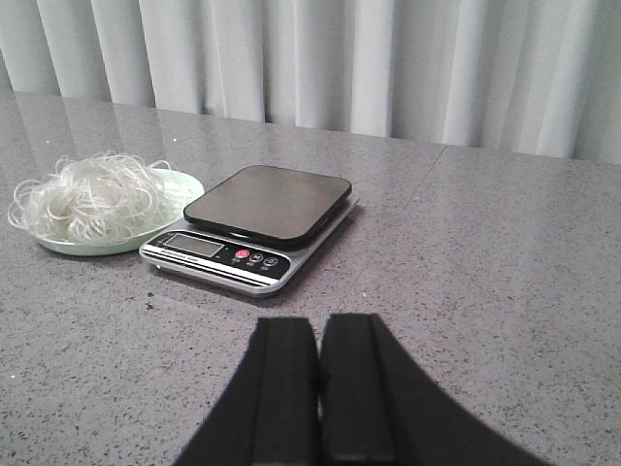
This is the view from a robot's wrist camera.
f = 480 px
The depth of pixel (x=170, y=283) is 17 inches.
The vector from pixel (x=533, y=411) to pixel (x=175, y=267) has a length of 11 inches.
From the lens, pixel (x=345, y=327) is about 4 inches away.
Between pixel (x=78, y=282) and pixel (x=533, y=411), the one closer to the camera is pixel (x=533, y=411).
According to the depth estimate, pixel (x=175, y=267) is 16 inches from the camera.
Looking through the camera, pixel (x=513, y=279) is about 17 inches away.
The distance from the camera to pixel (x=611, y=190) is 23 inches.
